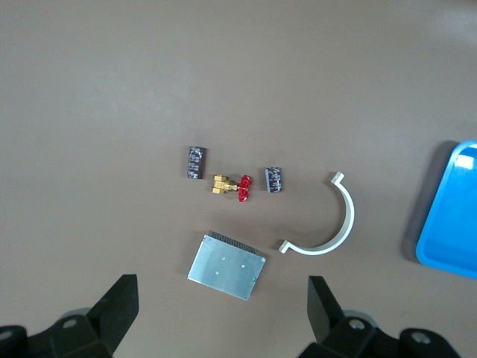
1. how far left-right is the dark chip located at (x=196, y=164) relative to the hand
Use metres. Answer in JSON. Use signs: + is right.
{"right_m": -0.075}
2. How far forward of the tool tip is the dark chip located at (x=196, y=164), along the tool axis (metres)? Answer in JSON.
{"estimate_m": 0.395}
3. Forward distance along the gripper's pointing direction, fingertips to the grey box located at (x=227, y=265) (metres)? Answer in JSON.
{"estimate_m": 0.394}
